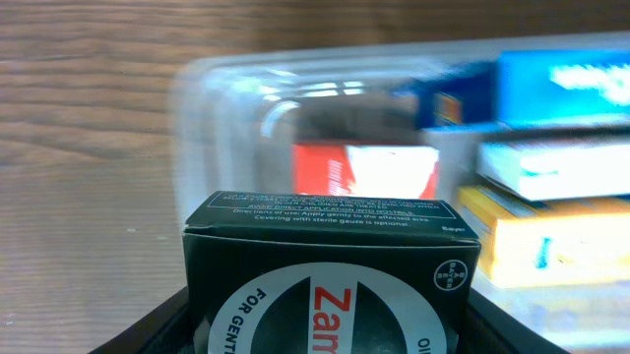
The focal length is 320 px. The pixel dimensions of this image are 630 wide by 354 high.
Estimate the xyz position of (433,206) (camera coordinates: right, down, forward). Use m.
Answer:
(0.029, 0.007, 0.081)

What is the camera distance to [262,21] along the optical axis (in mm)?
208

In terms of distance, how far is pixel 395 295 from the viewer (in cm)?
6.7

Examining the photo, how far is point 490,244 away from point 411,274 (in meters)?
0.142

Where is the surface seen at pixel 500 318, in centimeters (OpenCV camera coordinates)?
(3.7, 2.9, 6.5)

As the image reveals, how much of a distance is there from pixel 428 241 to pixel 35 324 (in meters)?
0.333

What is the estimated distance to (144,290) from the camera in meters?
0.250

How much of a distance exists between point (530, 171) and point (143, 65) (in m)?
0.250

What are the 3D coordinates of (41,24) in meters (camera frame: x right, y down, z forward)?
(-0.182, -0.101, 0.208)

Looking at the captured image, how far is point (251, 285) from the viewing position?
6.7 cm

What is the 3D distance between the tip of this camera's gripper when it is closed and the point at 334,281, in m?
0.032

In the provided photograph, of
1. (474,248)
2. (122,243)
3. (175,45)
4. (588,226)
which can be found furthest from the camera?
(122,243)

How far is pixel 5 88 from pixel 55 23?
0.059m

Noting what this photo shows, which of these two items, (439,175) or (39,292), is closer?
(439,175)

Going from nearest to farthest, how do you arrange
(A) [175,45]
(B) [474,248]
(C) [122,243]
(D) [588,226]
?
(B) [474,248]
(D) [588,226]
(A) [175,45]
(C) [122,243]

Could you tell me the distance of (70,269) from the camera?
246mm

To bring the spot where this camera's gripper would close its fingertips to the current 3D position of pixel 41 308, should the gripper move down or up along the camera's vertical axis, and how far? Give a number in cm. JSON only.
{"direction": "down", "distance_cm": 7.0}

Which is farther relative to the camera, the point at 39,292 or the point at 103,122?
the point at 39,292

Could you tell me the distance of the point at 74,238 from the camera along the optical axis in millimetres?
240

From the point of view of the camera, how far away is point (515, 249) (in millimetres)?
178

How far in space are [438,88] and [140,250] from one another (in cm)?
23.7

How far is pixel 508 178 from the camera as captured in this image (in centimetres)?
19.0

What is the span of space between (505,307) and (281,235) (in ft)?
0.851

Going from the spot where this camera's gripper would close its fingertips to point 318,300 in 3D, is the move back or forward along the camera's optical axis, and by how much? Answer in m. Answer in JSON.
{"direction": "back", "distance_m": 0.028}

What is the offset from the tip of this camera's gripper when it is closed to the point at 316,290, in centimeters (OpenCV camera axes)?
(0.0, -1.0, -2.9)

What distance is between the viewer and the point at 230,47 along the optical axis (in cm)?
21.1

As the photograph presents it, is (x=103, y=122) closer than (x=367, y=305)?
No
